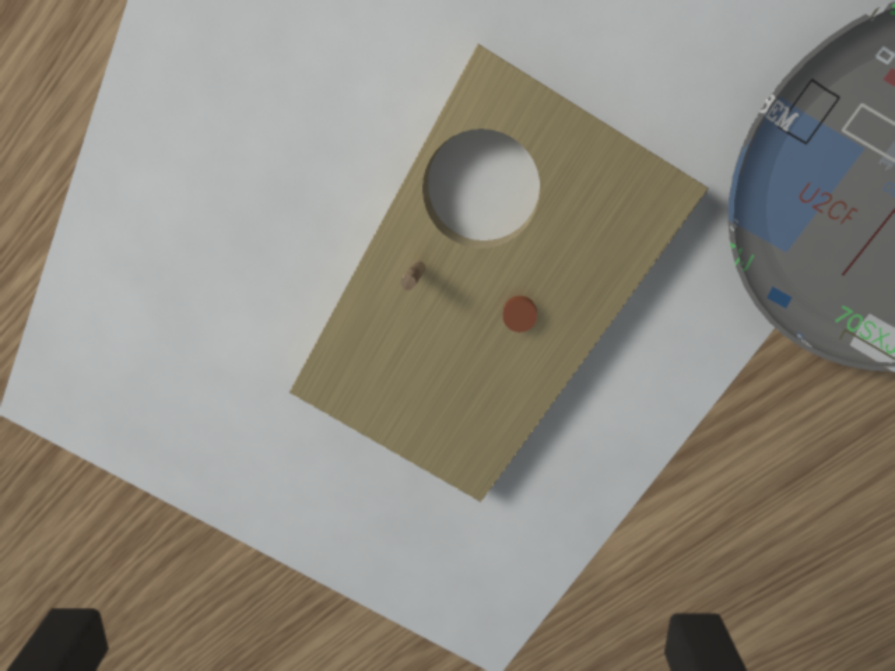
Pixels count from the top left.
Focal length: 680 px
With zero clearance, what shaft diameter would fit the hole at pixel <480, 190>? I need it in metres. 0.050
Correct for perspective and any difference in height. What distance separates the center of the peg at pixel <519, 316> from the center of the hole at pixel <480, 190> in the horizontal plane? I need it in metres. 0.056
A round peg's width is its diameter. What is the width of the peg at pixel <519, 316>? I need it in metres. 0.015
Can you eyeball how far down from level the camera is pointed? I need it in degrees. 69
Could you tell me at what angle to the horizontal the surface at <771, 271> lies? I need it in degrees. 20
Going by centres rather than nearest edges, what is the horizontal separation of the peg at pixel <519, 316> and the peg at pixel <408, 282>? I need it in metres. 0.049
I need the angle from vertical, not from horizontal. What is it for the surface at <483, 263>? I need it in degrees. 90
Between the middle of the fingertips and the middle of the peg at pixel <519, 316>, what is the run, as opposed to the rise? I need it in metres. 0.019
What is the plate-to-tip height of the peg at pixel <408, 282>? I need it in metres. 0.026
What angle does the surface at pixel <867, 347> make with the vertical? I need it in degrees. 61
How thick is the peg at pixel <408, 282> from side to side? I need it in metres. 0.006
